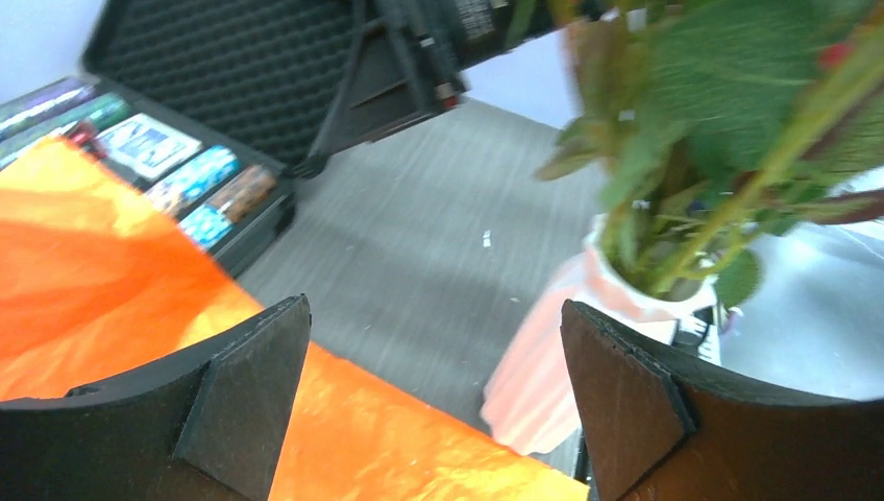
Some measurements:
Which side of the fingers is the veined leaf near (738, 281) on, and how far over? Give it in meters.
0.133 m right.
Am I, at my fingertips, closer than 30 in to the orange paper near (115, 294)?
Yes.
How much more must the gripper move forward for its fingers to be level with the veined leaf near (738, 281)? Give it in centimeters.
3.3 cm.
